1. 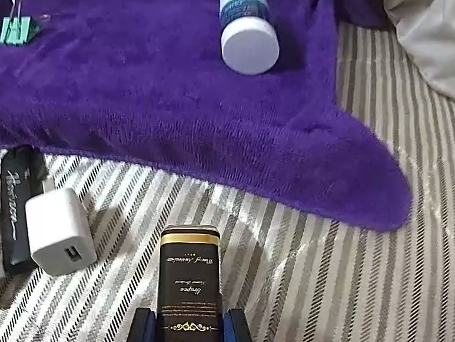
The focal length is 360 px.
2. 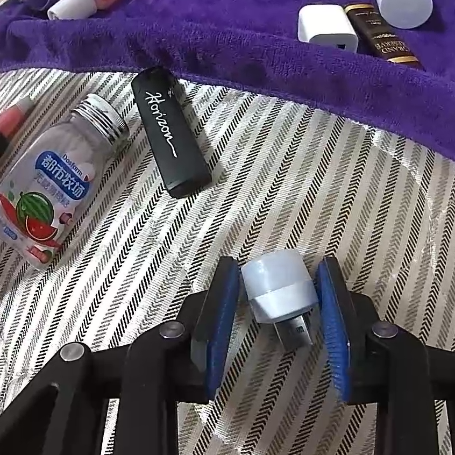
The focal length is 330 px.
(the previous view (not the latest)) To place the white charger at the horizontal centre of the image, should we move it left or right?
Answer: right
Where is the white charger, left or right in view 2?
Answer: right
